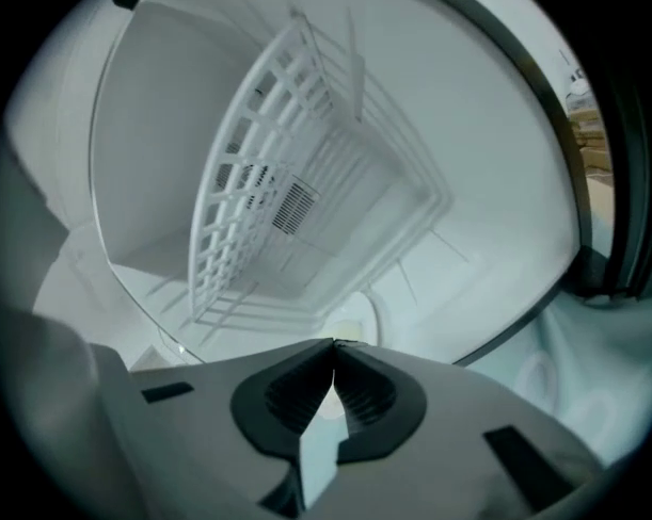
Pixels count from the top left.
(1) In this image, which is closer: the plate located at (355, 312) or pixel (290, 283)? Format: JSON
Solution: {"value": "plate located at (355, 312)"}
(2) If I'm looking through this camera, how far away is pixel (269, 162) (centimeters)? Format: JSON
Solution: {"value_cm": 14.7}
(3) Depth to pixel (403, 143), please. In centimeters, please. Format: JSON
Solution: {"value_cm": 15.0}
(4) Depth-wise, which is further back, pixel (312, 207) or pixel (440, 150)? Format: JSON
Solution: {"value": "pixel (312, 207)"}
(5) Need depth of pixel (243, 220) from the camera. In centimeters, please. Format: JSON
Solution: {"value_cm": 18.2}
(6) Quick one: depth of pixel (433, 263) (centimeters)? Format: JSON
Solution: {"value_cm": 15.3}
